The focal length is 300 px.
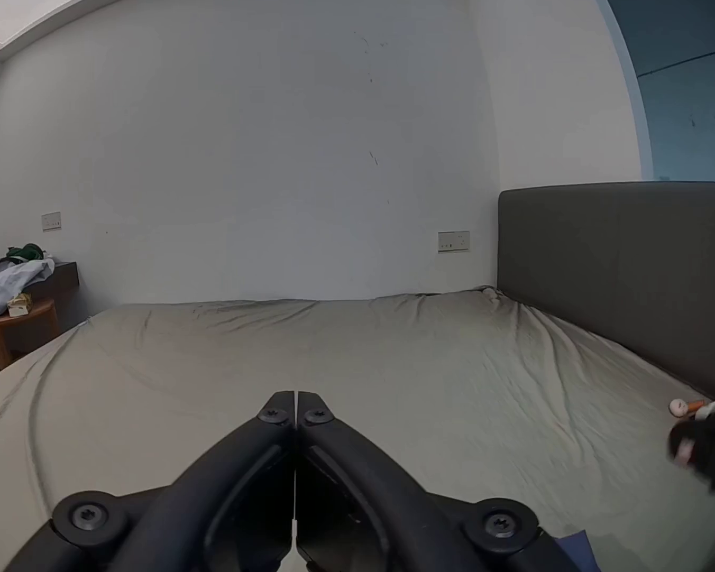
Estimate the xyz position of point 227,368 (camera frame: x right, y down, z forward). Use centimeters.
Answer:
(-34.6, 23.3, 74.9)

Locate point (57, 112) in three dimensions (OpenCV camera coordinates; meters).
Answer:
(-1.654, -0.975, 0.893)

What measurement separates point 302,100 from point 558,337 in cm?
139.7

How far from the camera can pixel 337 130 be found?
4.059 ft

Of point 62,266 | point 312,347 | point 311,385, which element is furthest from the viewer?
point 62,266

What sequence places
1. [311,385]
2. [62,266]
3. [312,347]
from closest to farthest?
1. [311,385]
2. [312,347]
3. [62,266]

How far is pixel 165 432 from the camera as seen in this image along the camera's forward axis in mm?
467

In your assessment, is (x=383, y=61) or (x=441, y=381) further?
(x=383, y=61)

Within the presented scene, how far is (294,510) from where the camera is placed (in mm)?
92

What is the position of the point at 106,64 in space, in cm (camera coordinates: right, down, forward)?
(-129.4, -119.6, 90.4)

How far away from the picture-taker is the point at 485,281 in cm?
152.6

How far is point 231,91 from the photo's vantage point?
1.105 meters

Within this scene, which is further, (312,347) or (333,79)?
(333,79)

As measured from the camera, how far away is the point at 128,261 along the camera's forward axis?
1194mm

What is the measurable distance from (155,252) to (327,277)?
33.37 inches

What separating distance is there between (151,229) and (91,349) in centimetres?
68.5

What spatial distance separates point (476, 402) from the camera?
2.028 feet

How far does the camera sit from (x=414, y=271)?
144.7 centimetres

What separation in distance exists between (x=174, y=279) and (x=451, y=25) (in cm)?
201.0

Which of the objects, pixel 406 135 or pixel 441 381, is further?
pixel 406 135

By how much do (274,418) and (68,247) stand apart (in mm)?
1845

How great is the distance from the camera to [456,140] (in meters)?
1.338

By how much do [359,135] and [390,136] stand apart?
14.6cm
